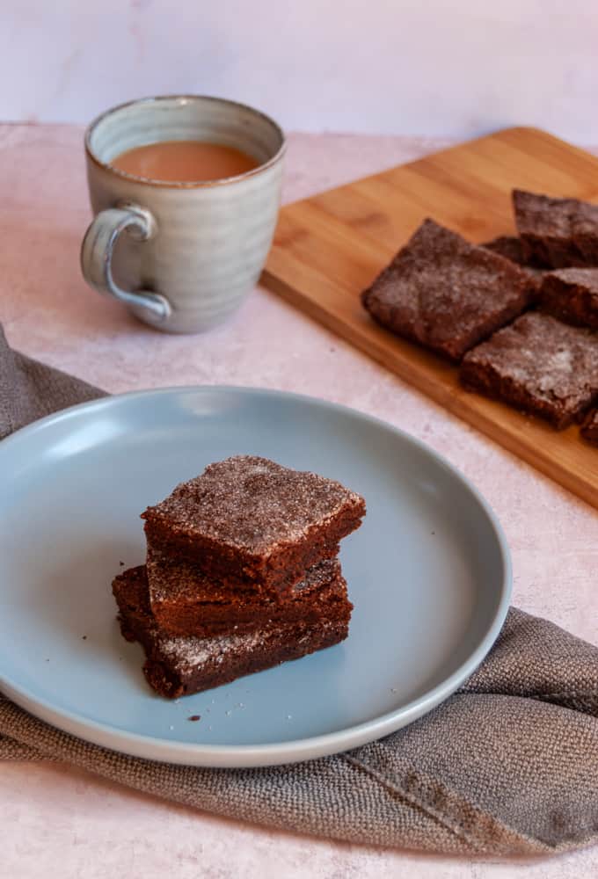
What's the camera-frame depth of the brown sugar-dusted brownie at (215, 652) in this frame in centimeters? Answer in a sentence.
The brown sugar-dusted brownie at (215, 652) is at a depth of 57.9 cm.

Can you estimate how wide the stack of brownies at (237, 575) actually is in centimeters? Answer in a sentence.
The estimated width of the stack of brownies at (237, 575) is 9.4 cm.

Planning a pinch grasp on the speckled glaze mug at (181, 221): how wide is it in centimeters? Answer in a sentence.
The span of the speckled glaze mug at (181, 221) from edge to edge is 8.4 cm.

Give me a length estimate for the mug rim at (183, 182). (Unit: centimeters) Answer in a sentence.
Measured end to end, the mug rim at (183, 182) is approximately 8.8 cm.

